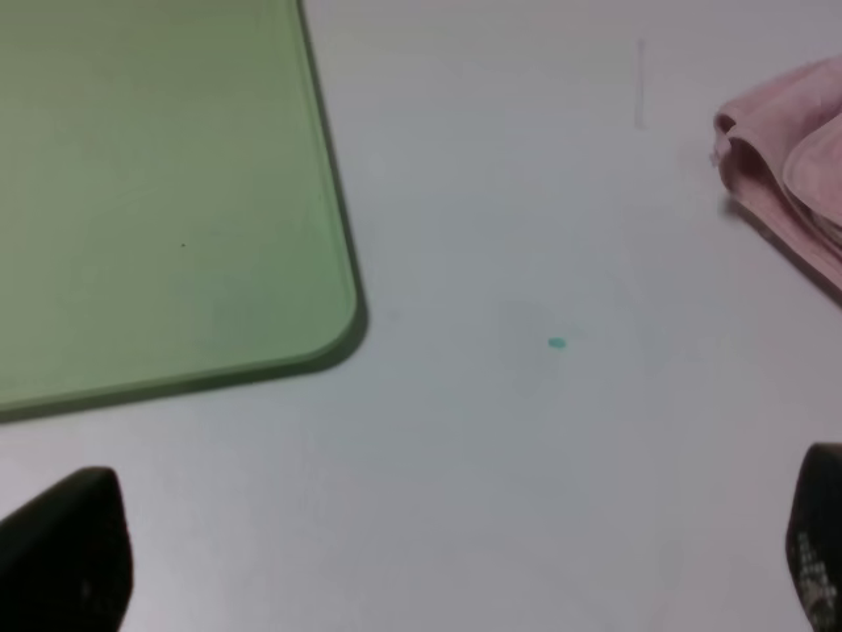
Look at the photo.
the light-green plastic tray at (176, 260) offset left or right: 5.3 inches left.
the pink fluffy terry towel at (779, 132) side relative to gripper (left/right): Right.
